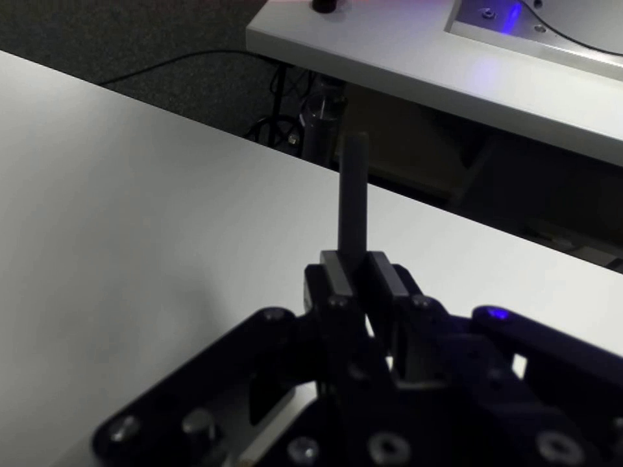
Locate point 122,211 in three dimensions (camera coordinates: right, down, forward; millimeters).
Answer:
(-135, -16, 305)

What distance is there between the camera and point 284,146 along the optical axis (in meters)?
0.828

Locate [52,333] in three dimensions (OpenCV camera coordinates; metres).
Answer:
(-0.155, 0.060, 0.252)

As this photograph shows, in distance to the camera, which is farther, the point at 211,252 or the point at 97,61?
the point at 97,61

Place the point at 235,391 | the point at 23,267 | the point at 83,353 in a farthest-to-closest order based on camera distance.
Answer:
the point at 23,267
the point at 83,353
the point at 235,391

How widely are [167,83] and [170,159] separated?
132.8 centimetres

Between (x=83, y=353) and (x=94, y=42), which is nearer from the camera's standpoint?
(x=83, y=353)

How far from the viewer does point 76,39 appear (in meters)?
1.599

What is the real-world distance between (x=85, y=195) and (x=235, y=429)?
265mm

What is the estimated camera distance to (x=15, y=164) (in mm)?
317

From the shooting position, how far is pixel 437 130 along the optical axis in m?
0.642

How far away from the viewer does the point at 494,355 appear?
10.0 cm

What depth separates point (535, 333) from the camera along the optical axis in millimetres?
119

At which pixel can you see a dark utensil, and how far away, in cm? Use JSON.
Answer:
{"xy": [353, 207], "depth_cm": 16.8}

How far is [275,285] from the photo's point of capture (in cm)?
28.8

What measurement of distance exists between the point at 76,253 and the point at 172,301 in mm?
76

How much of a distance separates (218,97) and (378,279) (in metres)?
1.480

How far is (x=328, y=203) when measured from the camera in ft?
1.085
